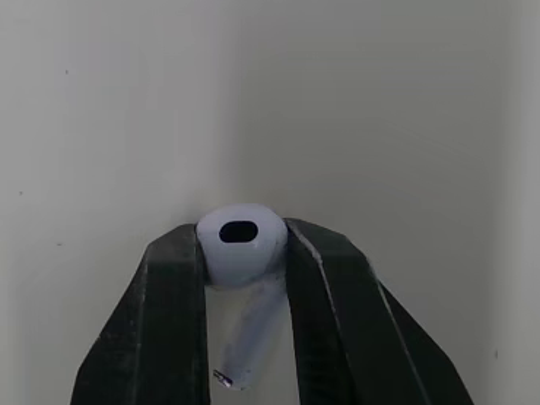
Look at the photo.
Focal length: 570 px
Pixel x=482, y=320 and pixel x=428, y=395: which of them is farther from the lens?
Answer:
pixel x=482, y=320
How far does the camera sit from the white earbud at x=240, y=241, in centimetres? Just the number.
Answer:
9.1
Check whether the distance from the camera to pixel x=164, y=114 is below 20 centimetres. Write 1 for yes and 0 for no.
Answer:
1
